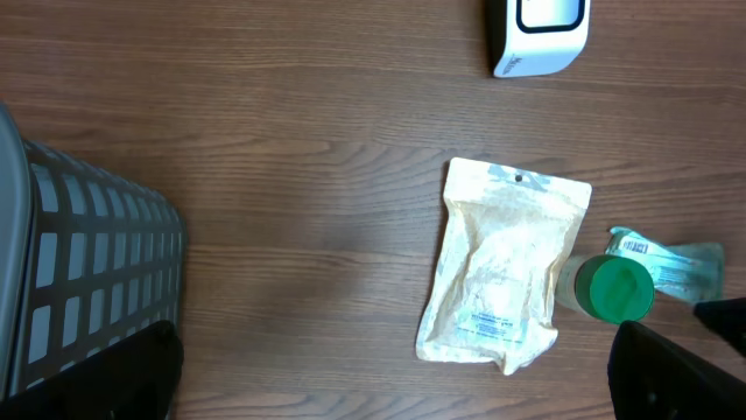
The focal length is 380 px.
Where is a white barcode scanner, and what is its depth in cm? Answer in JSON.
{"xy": [537, 28], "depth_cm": 38.4}
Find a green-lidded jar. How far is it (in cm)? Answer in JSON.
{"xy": [604, 281], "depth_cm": 36.0}
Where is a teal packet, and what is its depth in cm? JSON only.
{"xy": [684, 266], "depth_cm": 42.6}
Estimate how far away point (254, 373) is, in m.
0.417
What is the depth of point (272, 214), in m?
0.424
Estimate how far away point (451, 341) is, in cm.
41.5
